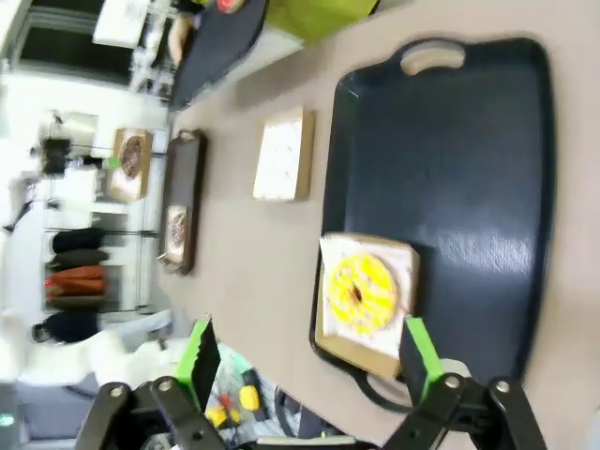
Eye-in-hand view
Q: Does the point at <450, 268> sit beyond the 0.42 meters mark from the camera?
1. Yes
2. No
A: 2
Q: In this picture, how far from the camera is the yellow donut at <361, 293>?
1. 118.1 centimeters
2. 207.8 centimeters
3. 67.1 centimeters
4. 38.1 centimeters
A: 4
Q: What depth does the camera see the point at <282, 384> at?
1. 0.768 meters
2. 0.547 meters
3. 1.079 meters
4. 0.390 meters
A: 2
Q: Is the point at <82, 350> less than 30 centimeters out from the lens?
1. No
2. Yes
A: 1
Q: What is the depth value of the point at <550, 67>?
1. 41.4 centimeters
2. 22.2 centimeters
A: 2
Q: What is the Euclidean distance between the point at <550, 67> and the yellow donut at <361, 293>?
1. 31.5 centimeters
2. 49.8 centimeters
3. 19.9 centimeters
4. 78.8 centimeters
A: 1
